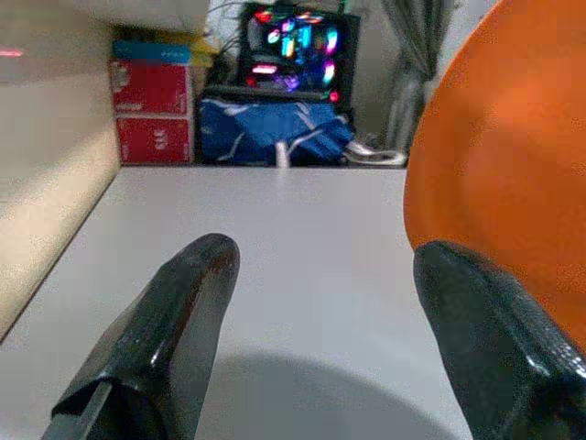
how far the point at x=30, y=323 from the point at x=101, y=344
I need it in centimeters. 33.5 cm
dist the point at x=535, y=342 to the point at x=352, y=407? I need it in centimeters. 23.8 cm
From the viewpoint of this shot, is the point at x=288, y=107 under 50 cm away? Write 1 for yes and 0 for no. 0
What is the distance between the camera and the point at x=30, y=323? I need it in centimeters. 32.4 cm
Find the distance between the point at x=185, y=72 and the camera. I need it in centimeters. 77.9 cm
